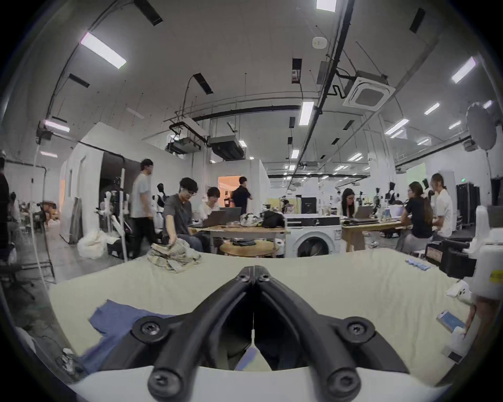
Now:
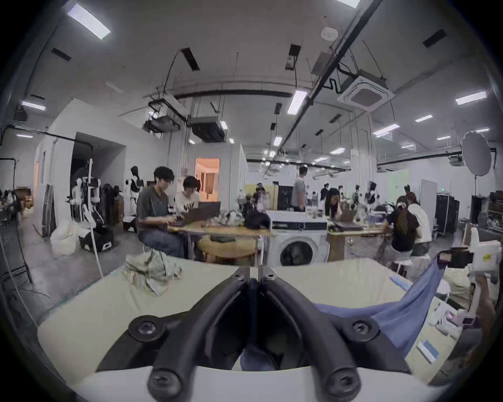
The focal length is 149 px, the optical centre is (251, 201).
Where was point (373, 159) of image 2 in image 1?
[391, 160]
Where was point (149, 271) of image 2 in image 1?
[171, 254]
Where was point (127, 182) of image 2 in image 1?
[154, 198]
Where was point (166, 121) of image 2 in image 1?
[187, 142]
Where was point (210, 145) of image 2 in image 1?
[230, 163]
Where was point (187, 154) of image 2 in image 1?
[209, 173]
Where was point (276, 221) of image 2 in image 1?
[290, 218]
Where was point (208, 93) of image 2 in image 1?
[224, 114]
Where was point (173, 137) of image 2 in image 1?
[195, 158]
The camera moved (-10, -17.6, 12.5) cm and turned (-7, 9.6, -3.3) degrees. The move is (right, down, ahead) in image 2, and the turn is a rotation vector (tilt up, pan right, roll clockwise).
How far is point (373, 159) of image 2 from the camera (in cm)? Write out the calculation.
In image 1: (391, 160)
Lens distortion: too large to triangulate
Depth by eye ≈ 506.8 cm
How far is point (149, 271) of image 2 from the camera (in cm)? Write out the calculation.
In image 1: (171, 254)
Lens distortion: too large to triangulate
Depth by eye ≈ 62.5 cm
